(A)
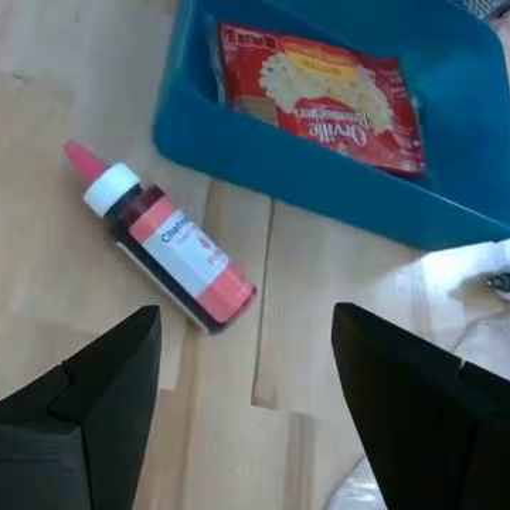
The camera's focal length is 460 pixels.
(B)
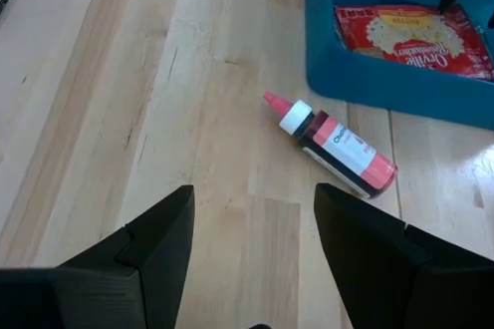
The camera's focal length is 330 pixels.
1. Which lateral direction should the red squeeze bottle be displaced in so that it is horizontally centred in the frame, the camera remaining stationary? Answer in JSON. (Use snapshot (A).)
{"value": "right"}
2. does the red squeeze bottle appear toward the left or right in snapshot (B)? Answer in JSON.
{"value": "right"}
